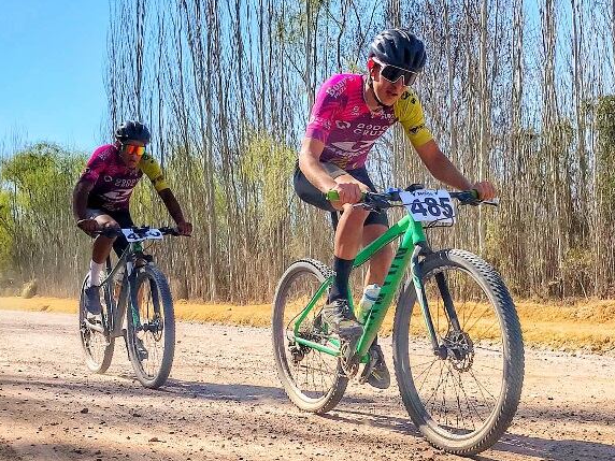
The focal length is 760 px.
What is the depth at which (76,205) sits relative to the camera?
589 cm

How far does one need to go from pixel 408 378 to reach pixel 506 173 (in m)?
9.03

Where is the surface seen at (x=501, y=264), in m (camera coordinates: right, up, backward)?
(2.94, -0.52, -11.44)

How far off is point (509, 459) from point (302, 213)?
11.5 meters

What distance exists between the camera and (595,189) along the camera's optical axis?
431 inches

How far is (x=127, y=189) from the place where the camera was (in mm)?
6121

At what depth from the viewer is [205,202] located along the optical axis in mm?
17703

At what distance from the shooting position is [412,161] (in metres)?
12.1

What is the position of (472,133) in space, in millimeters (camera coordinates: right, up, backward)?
(2574, 1510, -11782)

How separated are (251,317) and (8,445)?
904cm

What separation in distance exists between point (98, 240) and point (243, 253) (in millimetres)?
9645

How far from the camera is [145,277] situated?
554 centimetres

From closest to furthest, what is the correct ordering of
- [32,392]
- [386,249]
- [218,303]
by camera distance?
1. [386,249]
2. [32,392]
3. [218,303]

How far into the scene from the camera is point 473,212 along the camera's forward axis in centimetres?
1174

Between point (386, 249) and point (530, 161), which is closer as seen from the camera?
point (386, 249)

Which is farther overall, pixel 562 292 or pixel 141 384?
pixel 562 292

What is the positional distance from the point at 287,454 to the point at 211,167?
1416cm

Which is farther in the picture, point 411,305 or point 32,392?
point 32,392

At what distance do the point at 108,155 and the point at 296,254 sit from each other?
8.55 meters

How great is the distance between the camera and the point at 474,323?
3.28 meters

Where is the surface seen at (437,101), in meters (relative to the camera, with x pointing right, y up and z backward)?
(2.16, 2.15, -12.59)

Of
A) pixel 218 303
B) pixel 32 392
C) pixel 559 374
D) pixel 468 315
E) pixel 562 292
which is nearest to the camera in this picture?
pixel 468 315

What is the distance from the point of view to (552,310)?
33.0ft
